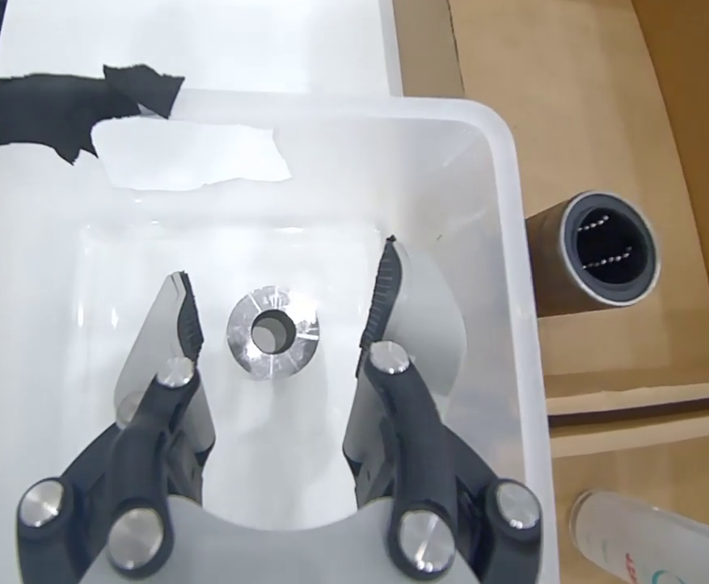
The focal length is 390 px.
### Work out how far point (238, 190) is from the camera's viewpoint.
A: 14.0 inches B: 6.9 inches
B

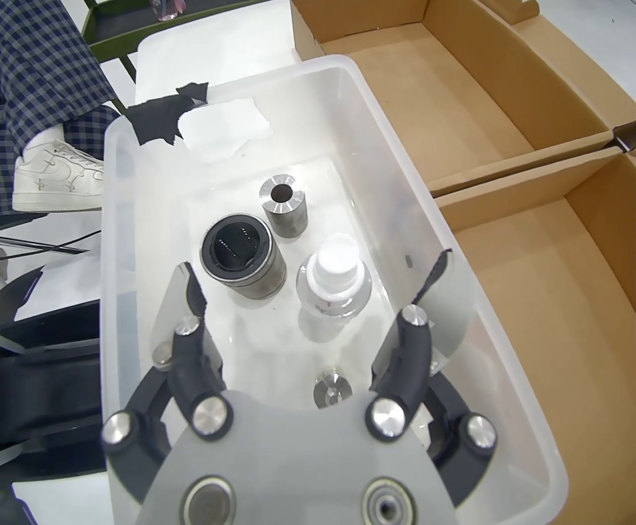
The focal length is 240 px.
### Work out how far the small grey tube @ (283, 205) is from the camera's viewpoint.
A: 7.5 inches B: 3.9 inches
A

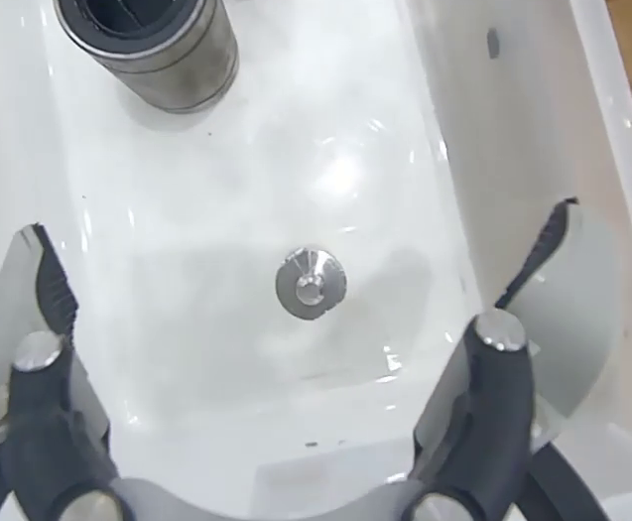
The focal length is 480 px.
### Work out how far point (127, 294) is from the camera's viewpoint.
A: 3.0 inches B: 8.3 inches C: 5.0 inches D: 13.7 inches
B

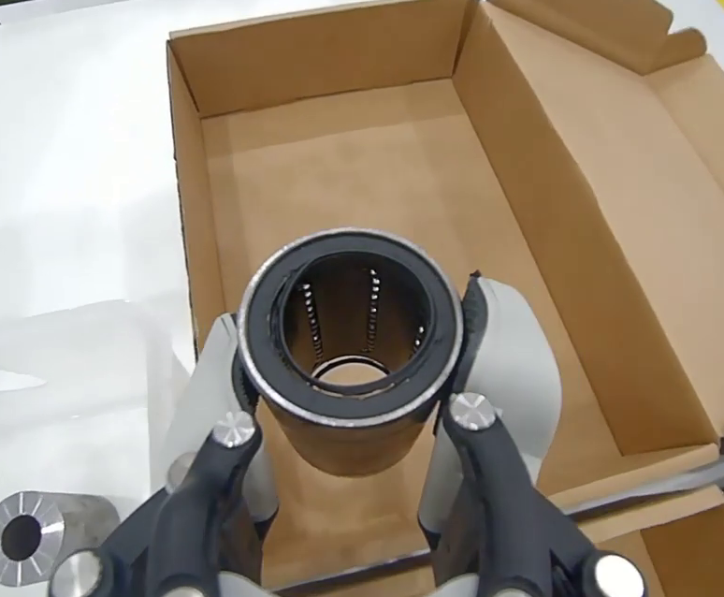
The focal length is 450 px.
### Work out how far the small silver metal bushing @ (40, 531) is from the camera's viewpoint.
A: 7.1 inches B: 13.3 inches
A

